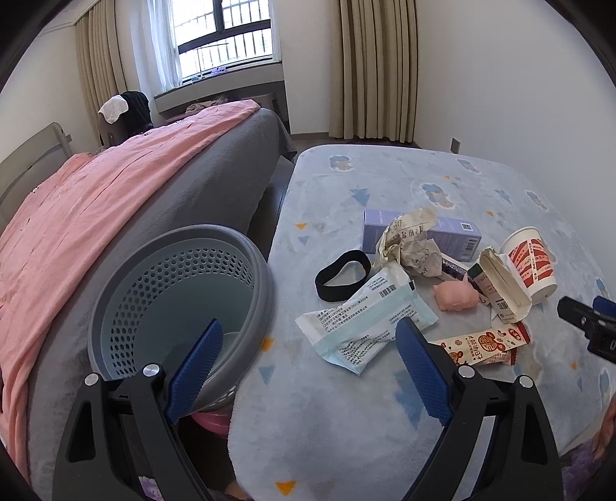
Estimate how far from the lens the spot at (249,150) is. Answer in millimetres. 725
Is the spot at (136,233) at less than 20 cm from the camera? no
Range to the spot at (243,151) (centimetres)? 68.9
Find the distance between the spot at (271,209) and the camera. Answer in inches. 46.7
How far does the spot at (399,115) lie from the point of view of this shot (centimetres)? 153.0
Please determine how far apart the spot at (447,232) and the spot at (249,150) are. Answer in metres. 0.700
